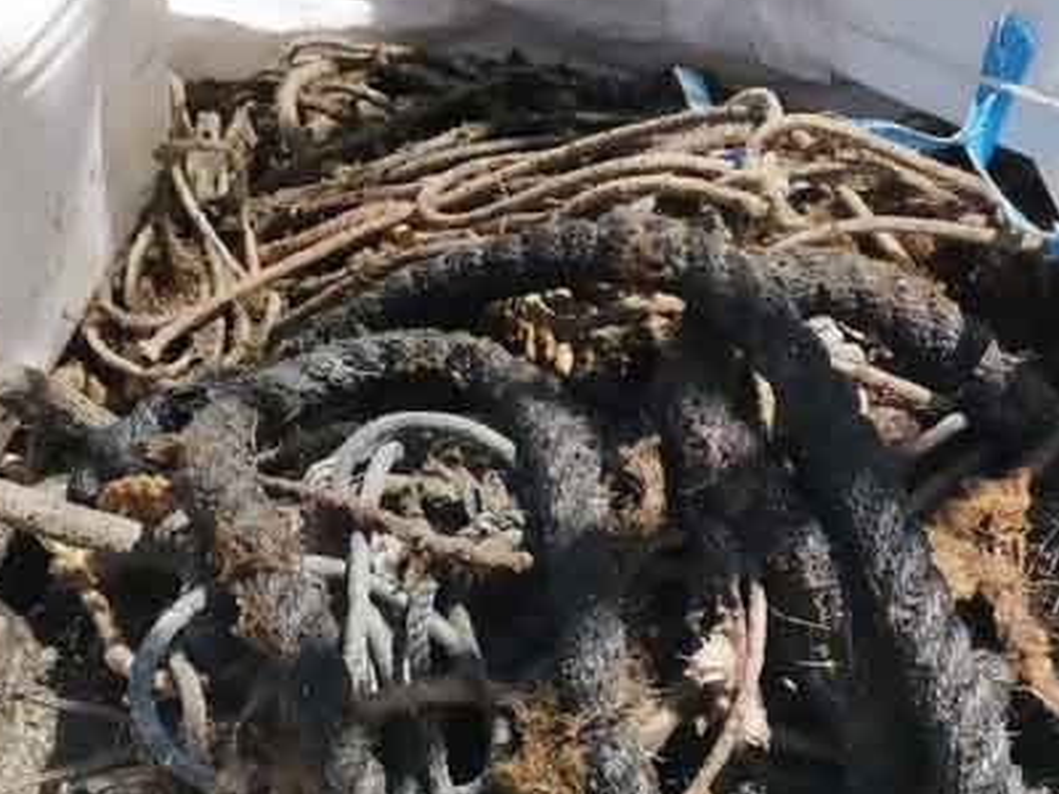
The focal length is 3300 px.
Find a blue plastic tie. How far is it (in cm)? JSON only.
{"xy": [986, 123], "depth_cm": 176.3}
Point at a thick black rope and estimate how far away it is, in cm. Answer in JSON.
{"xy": [877, 543], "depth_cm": 156.3}
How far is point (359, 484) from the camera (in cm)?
162.7
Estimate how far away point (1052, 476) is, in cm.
164.5
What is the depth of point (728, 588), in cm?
159.5
